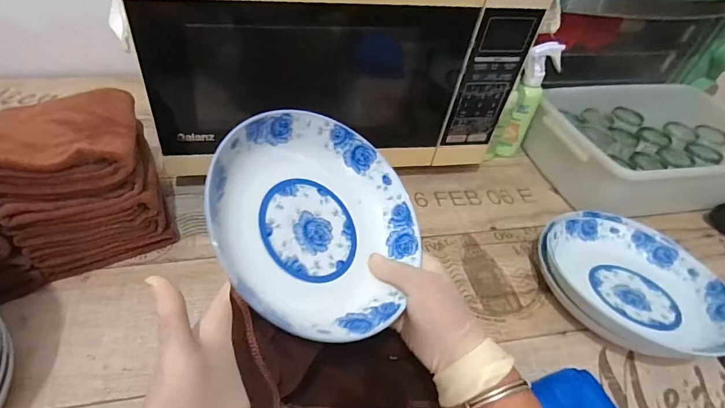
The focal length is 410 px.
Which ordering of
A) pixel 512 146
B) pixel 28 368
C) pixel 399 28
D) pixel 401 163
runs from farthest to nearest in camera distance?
pixel 399 28
pixel 512 146
pixel 401 163
pixel 28 368

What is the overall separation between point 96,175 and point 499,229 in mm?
491

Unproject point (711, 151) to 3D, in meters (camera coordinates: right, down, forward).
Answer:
(0.508, -0.077, 0.648)

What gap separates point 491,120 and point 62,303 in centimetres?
55.9

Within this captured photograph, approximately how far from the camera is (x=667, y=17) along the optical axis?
68.9cm

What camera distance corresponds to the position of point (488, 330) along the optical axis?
46.6 centimetres

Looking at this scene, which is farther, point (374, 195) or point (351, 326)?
point (374, 195)

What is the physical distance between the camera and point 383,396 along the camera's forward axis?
1.273ft

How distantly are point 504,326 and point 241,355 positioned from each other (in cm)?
30.6

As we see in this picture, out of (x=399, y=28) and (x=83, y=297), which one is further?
(x=399, y=28)

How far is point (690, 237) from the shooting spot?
2.021 ft

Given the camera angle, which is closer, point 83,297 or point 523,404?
point 523,404

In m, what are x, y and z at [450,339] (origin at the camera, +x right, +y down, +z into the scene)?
(0.064, 0.101, 0.313)

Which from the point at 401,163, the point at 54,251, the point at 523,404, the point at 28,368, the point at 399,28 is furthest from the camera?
the point at 399,28

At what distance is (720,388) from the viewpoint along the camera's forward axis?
17.81 inches

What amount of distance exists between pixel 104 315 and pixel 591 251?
0.577 metres

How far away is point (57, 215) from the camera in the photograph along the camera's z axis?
381 millimetres

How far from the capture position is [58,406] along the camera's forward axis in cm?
33.3

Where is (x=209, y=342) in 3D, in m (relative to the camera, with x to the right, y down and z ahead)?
(-0.104, 0.094, 0.267)

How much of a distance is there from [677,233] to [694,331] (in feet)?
0.712

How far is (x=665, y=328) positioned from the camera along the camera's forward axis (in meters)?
0.455

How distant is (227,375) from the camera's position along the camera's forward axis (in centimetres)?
26.9

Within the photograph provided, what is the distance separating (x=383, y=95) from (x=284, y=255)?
21.26 inches
